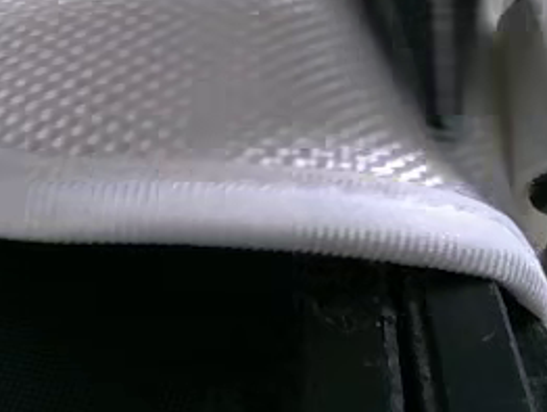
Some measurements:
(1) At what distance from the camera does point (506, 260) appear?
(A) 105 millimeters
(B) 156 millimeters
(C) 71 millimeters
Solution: C
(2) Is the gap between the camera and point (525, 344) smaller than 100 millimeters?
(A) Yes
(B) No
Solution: A
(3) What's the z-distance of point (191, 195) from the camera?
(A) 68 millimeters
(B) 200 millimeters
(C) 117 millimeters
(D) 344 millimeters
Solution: A
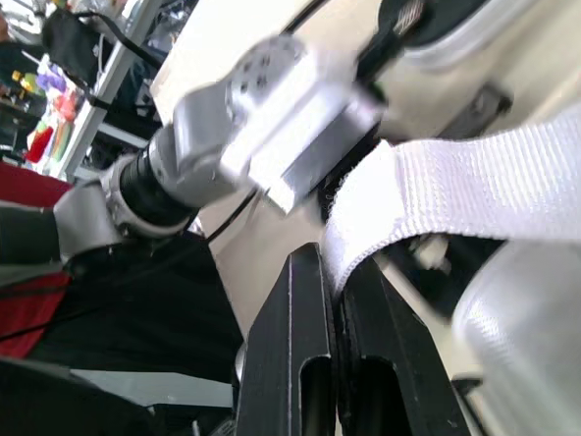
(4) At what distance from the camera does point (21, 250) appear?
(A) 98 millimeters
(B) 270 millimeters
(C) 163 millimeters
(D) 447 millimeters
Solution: B
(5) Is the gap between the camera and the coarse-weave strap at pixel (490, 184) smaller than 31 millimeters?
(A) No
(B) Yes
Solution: A
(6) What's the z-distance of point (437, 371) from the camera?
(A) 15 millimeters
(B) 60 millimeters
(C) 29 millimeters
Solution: B
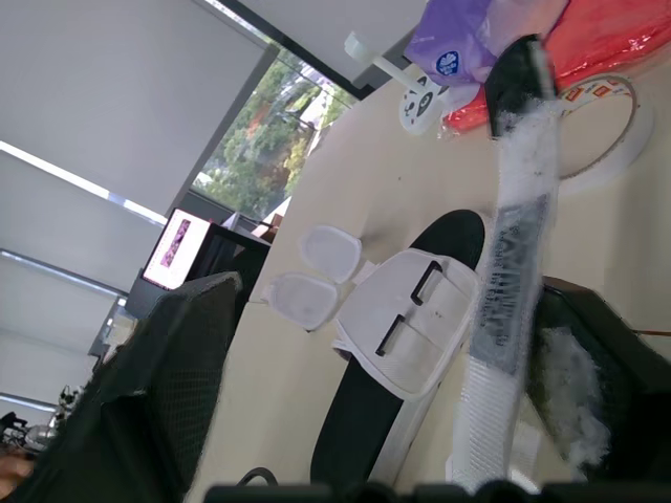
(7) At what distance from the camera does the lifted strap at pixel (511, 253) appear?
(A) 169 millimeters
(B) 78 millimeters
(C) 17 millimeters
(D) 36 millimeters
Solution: B
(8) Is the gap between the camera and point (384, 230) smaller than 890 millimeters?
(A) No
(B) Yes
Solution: B
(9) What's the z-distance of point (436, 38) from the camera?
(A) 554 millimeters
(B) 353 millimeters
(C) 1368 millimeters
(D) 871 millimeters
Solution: B
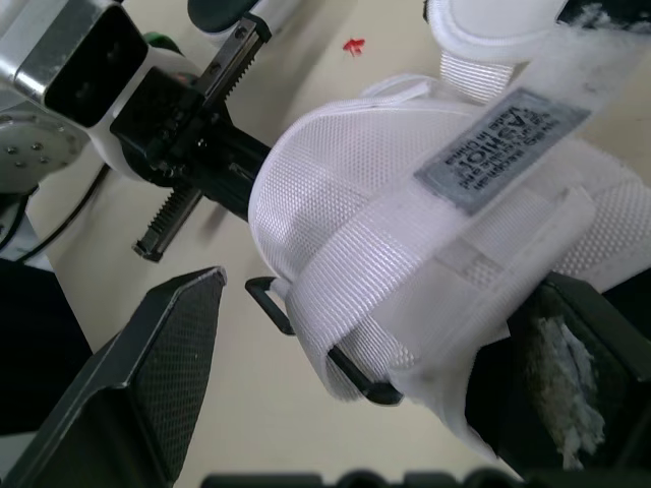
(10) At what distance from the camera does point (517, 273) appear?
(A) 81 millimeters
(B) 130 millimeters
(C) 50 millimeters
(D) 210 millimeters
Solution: A
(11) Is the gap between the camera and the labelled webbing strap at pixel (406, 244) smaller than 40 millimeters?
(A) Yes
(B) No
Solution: B
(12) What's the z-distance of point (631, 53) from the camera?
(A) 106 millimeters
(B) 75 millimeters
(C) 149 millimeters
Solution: B
